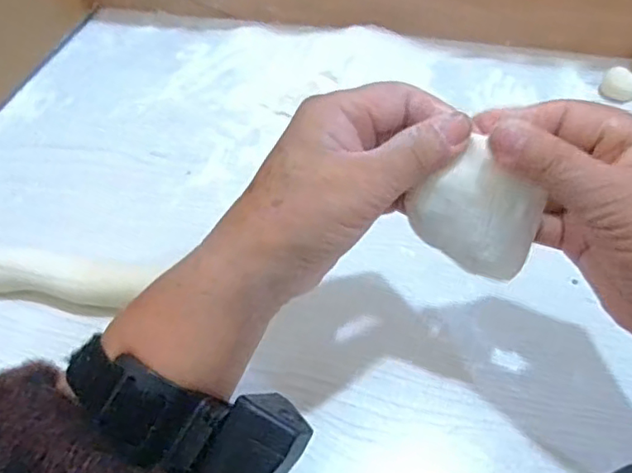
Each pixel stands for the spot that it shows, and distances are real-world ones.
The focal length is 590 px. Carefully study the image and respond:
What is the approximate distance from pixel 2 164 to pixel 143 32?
19.4cm

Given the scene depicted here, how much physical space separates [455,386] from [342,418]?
6.8 cm

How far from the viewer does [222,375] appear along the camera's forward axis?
0.267 meters

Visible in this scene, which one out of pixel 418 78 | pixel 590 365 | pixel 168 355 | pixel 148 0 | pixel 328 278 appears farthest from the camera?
pixel 148 0

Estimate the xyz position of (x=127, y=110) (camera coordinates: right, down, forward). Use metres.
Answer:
(-0.160, -0.107, 0.503)

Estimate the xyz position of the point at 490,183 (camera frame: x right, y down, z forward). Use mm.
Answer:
(79, -24, 269)

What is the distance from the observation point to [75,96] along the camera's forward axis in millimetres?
516

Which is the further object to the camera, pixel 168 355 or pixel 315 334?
pixel 315 334

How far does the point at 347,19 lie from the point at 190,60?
0.484 ft

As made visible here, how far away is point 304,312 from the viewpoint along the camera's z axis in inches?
14.43

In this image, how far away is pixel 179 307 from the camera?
256mm

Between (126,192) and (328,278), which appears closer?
(328,278)

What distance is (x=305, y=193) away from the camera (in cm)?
25.1

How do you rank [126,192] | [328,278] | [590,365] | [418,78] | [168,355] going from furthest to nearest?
[418,78]
[126,192]
[328,278]
[590,365]
[168,355]

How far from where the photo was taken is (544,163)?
0.246m

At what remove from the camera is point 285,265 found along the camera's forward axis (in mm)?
259

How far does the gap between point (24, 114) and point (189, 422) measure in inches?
14.27

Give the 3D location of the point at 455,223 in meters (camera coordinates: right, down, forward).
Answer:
(0.066, -0.006, 0.281)

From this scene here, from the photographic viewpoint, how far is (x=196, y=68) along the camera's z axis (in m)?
0.531

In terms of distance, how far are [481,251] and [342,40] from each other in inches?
12.14

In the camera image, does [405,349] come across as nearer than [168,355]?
No

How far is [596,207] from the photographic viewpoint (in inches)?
9.31

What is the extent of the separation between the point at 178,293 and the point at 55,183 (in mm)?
244
